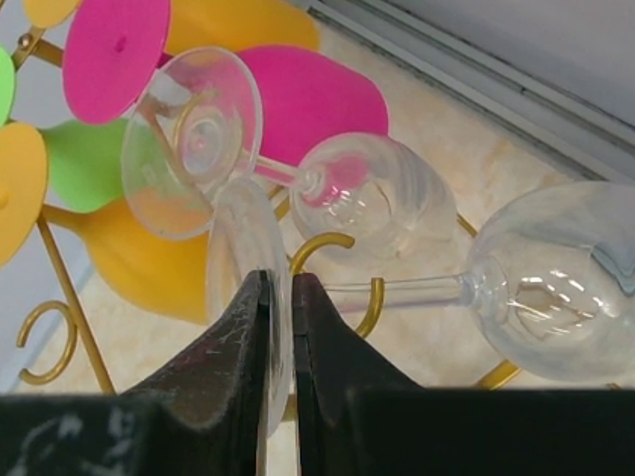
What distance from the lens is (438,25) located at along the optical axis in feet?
1.923

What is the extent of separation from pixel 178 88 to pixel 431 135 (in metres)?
0.359

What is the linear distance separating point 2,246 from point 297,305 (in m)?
0.209

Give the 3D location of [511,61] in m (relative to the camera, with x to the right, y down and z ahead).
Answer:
(0.178, -0.163, 0.542)

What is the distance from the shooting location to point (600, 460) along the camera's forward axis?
0.033 m

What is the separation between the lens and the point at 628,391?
0.120ft

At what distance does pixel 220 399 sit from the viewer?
0.248 feet

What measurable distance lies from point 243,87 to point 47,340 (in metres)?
0.671

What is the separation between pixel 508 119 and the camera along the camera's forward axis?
0.513 metres

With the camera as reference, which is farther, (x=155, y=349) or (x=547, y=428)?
(x=155, y=349)

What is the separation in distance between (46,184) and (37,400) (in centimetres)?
25.7

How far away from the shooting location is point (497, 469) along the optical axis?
0.107 feet

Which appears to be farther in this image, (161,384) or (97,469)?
(161,384)

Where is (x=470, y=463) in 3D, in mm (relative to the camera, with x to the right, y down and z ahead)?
(8, 12, 33)

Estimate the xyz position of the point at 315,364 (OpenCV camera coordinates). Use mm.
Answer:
(0, 19, 90)

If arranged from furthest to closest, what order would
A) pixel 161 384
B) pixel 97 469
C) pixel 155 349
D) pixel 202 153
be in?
pixel 155 349
pixel 202 153
pixel 161 384
pixel 97 469

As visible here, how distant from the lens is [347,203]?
0.648ft

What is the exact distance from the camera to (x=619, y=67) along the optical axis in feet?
1.330

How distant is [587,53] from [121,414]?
0.457 m

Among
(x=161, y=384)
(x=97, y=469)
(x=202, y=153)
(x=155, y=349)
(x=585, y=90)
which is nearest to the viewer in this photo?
(x=97, y=469)

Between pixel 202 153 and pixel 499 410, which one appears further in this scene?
pixel 202 153

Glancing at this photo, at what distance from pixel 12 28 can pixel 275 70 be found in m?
0.378

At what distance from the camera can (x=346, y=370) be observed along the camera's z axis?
8.7cm
